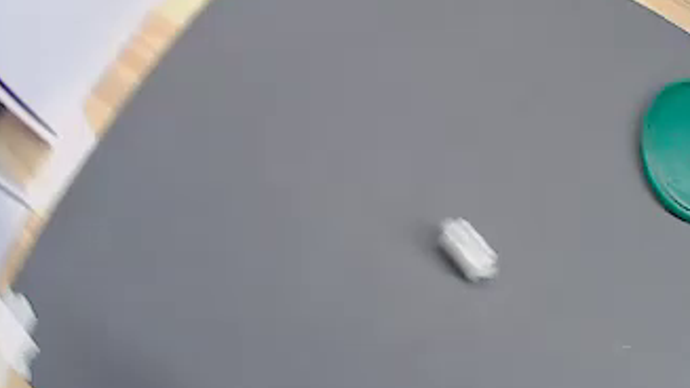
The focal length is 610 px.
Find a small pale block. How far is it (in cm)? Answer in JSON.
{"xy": [469, 245], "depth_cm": 25.3}
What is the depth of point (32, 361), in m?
0.249
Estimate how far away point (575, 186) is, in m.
0.285
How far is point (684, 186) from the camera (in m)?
0.278
